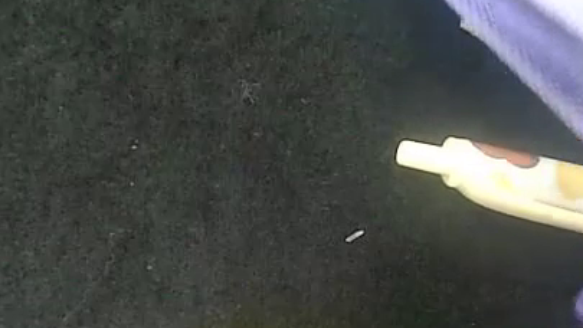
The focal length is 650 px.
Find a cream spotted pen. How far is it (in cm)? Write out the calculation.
Position in the image: (529, 186)
Edge pixels: (527, 219), (540, 157)
Span in the image = √((540 - 527)² + (219 - 157)²) = 63 px
Real span ≈ 1.4 cm
Distance = focal length · real span / span in the image = 650 · 1.4 / 63 = 14.4 cm
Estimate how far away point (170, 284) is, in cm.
14.7
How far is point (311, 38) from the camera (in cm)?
15.6
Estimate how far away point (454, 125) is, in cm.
15.3
